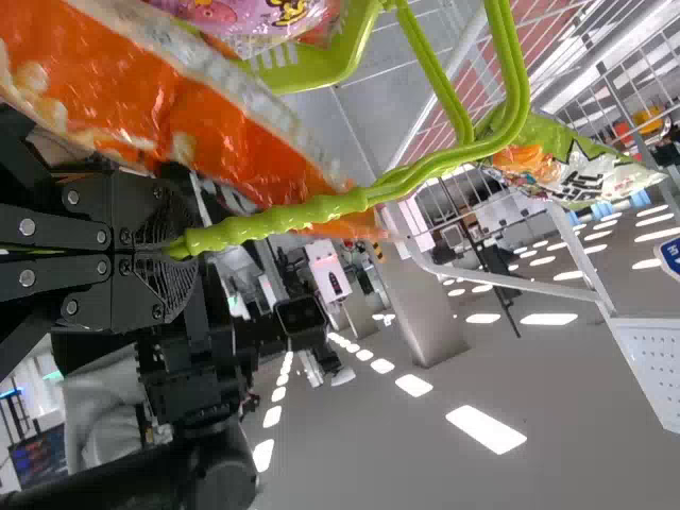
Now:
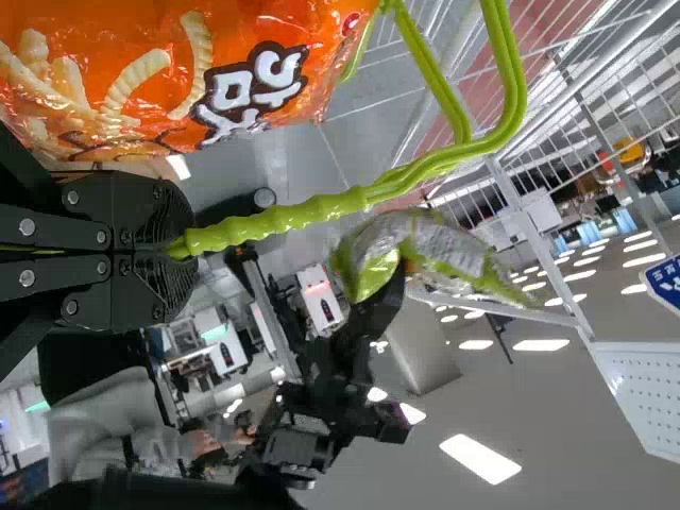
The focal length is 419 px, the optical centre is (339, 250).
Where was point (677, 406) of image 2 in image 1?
out of view
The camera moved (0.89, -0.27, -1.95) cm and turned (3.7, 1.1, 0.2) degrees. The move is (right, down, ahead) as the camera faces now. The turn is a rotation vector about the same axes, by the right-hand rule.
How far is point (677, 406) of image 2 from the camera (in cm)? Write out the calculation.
In image 1: out of view, so can't triangulate
Depth by eye ~ 54.8 cm
